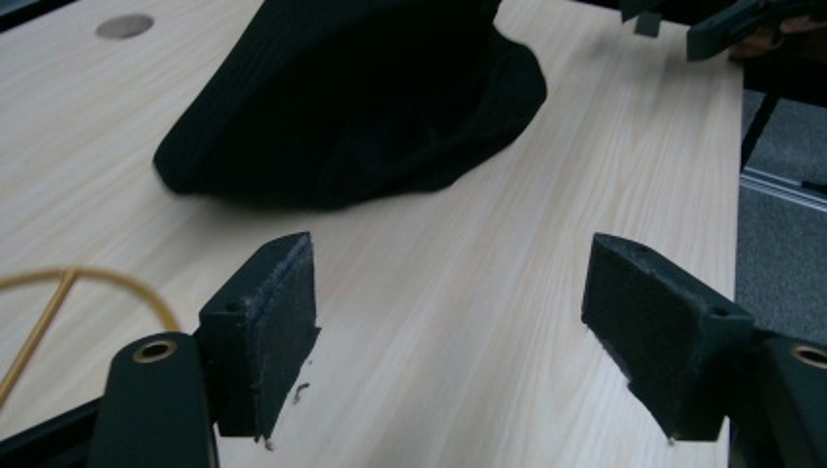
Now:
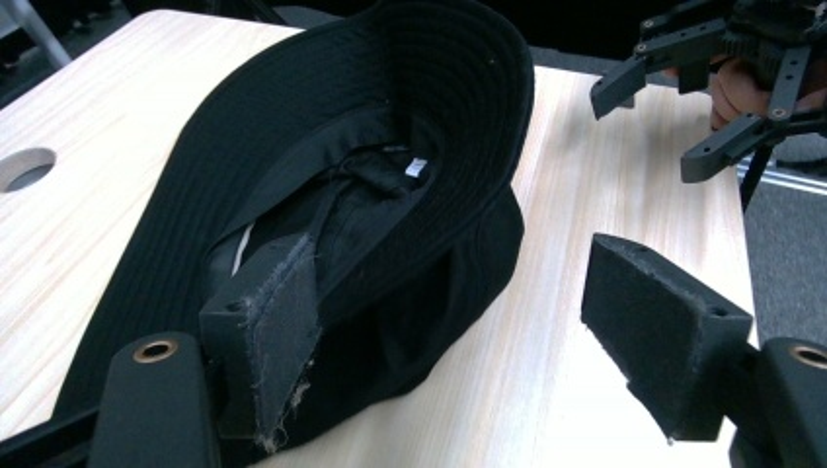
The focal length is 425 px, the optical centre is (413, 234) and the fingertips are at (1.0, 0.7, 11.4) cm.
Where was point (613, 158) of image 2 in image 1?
[632, 70]
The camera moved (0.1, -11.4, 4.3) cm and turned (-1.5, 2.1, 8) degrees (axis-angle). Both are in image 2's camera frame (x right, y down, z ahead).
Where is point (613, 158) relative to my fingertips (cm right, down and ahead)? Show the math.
Match in image 1: (632, 70)
Lens distortion: small
Corrected for the turn = (632, 70) rotated by (1.5, -2.1, -8) degrees = (590, 32)
Disparity in y = 32 - 158 = -126 px
Pixels from centre = 32 - 234 = -202 px
Depth = (focal length · move down - pixels from centre · move ahead) / disparity = (425 · (-11.4) - (-202) · 4.3) / (-126) = (-4845 - (-868.6)) / (-126) = -3976.4 / (-126) = 31.6 cm
Right of the camera = (x - centre x) · depth / focal length = (613 - 413) · 31.6 / 425 = 14.9 cm
Down from the camera = (y - centre y) · depth / focal length = (158 - 234) · 31.6 / 425 = -5.7 cm
From the fingertips = (right, down, depth) - fingertips = (14.9, -5.7, 31.6) - (1.0, 0.7, 11.4) = (13.9, -6.4, 20.2) cm
Between the fingers? no
